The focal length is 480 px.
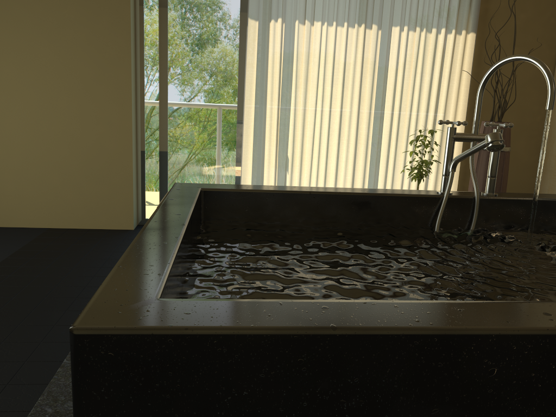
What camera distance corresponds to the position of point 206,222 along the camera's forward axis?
1562 millimetres

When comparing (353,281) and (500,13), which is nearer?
(353,281)

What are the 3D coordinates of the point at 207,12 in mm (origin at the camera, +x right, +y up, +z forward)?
(-540, 1437, 3671)

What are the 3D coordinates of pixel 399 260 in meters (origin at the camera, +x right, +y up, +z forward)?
(0.32, -0.16, 1.27)

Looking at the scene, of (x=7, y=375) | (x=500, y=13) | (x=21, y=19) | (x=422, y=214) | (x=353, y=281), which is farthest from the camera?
(x=500, y=13)

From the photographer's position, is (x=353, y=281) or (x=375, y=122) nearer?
(x=353, y=281)

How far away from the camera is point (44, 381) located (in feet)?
5.72

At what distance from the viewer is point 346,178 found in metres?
3.81

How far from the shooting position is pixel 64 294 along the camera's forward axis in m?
2.52

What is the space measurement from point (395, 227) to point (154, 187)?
8.81 ft

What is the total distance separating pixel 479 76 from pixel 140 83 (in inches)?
104

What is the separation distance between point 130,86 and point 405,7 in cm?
213

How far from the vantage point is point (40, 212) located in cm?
369

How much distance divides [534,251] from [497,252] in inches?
4.1

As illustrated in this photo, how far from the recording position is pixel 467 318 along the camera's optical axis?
0.66 m

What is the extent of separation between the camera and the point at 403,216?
1.62 m

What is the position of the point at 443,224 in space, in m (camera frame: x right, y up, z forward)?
(0.56, -0.08, 1.64)

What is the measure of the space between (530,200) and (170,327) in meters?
1.46

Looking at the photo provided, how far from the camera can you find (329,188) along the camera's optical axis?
1.64 metres

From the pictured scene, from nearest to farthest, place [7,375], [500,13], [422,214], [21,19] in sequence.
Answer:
[422,214]
[7,375]
[21,19]
[500,13]

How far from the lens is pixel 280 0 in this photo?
11.5 ft

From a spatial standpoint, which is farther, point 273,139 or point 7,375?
point 273,139

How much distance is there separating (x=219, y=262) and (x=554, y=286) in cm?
80
